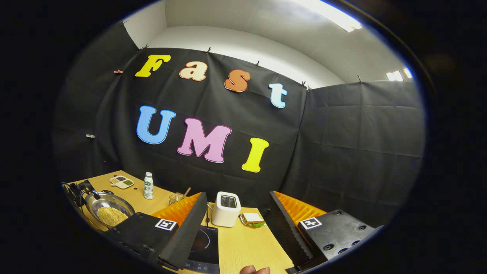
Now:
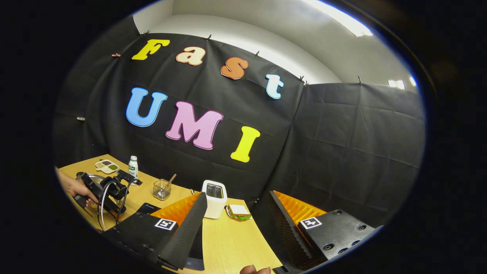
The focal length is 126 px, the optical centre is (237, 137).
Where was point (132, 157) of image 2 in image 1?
[147, 174]
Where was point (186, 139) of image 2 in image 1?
[198, 154]
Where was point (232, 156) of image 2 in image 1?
[243, 167]
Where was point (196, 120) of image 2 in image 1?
[205, 135]
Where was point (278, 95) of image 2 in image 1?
[283, 104]
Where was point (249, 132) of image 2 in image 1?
[257, 143]
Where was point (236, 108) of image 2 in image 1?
[243, 120]
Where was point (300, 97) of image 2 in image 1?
[305, 103]
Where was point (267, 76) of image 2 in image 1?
[270, 85]
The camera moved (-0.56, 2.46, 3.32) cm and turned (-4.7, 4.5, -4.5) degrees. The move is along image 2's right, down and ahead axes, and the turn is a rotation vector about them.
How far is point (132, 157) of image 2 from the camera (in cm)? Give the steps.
In image 1: (147, 174)
Lens distortion: too large to triangulate
Depth ≈ 50.1 cm
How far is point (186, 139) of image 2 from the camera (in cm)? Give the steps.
In image 1: (198, 154)
Lens distortion: small
With the camera's turn undone = (198, 154) rotated by (4.7, -4.5, 4.5) degrees = (186, 140)
Parallax in y = 140 - 139 = 1 px, too small to triangulate
Depth ≈ 88.1 cm
